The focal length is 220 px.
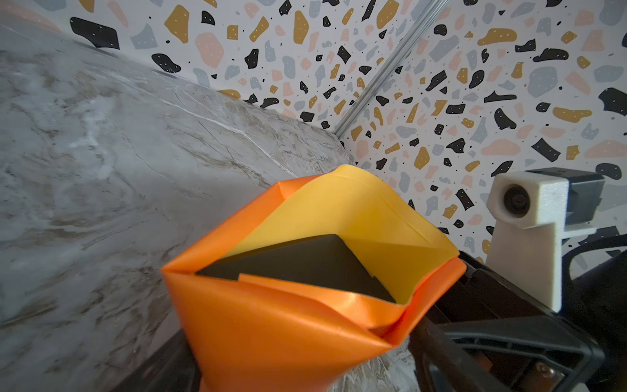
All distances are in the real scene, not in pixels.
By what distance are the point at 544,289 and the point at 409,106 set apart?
67.2 cm

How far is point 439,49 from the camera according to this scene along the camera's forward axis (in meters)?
0.632

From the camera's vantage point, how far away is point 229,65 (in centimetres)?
49.8

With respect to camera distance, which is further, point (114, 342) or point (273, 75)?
point (273, 75)

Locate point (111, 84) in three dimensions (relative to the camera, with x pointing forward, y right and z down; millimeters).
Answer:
(321, -290, -164)

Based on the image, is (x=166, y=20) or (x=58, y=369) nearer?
(x=58, y=369)

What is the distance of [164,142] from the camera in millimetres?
318

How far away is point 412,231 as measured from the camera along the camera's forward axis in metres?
0.162

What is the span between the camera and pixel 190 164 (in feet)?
1.053

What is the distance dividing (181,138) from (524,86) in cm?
74.7

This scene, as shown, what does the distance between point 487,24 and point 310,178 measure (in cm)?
74.7

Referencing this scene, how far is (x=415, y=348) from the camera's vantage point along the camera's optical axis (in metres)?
0.088

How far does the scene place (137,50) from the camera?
40.1 cm

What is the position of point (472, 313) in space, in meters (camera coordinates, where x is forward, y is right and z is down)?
(0.161, 0.120, 0.075)

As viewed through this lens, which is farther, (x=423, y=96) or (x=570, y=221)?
(x=423, y=96)

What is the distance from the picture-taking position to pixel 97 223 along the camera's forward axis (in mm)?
212

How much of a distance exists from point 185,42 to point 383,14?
0.496 m
